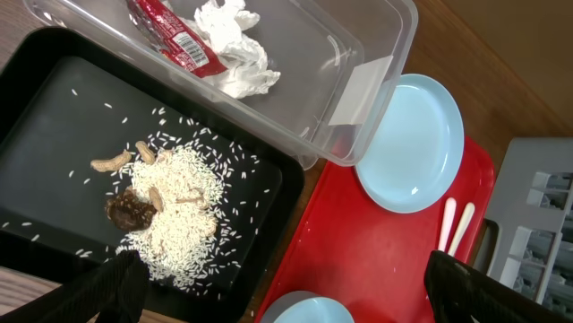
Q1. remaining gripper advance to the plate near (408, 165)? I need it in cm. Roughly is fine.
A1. 30

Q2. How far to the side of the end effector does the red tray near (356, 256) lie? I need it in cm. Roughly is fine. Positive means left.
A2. -9

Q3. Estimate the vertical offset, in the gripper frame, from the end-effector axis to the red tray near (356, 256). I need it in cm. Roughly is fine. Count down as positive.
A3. 21

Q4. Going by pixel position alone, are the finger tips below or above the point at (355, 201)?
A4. below

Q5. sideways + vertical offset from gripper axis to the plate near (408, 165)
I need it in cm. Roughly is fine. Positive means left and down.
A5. [-17, 11]

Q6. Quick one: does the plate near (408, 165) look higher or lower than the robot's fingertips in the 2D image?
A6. higher

